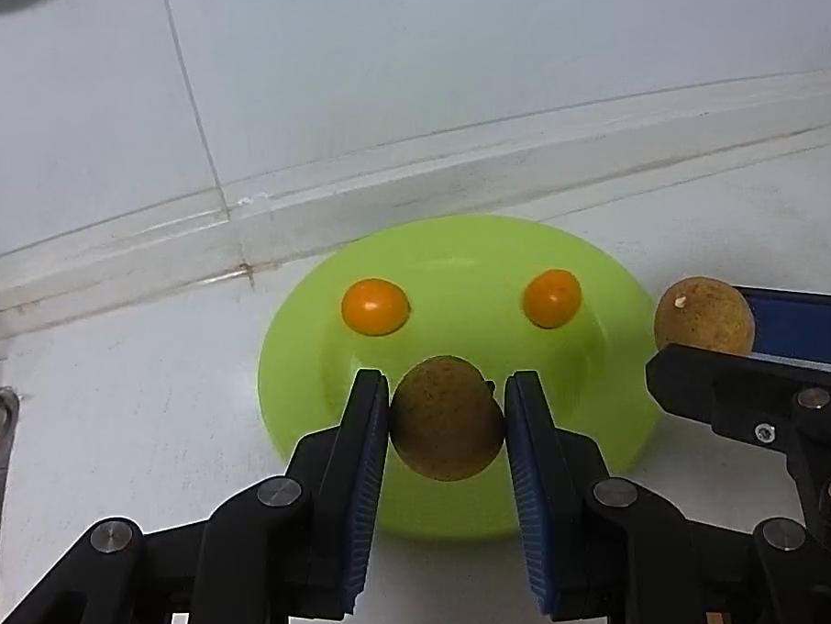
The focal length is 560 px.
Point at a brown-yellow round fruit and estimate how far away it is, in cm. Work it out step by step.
Position in the image: (444, 409)
Opposite edges: (394, 445), (493, 396)
Apparent span = sqrt((493 - 394)**2 + (445 - 396)**2) = 110 px
Actual span ~ 2.3 cm
Depth = focal length * actual span / apparent span = 560 * 2.3 / 110 = 11.7 cm
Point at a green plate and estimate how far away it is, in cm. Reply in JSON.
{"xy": [464, 273], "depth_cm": 34.9}
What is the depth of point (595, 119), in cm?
41.6
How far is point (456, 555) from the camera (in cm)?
21.9
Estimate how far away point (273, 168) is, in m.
0.36
